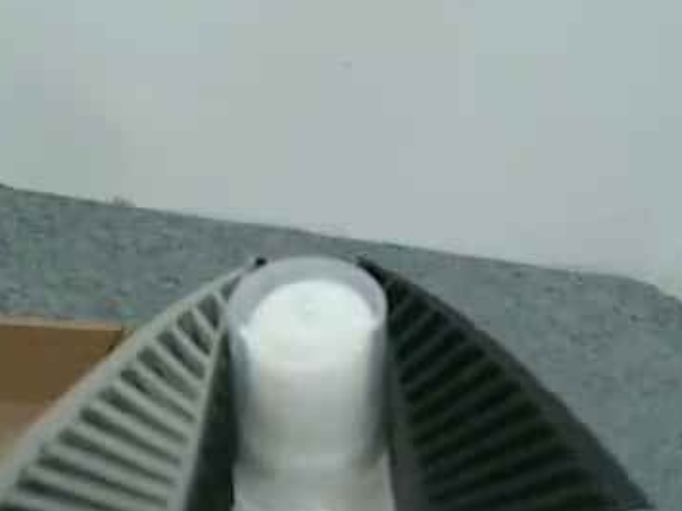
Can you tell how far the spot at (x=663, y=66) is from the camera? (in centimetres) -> 57.7
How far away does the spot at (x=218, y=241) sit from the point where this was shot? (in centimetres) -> 58.3
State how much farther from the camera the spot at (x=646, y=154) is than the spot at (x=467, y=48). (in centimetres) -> 11.2
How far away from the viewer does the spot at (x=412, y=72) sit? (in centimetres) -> 53.2
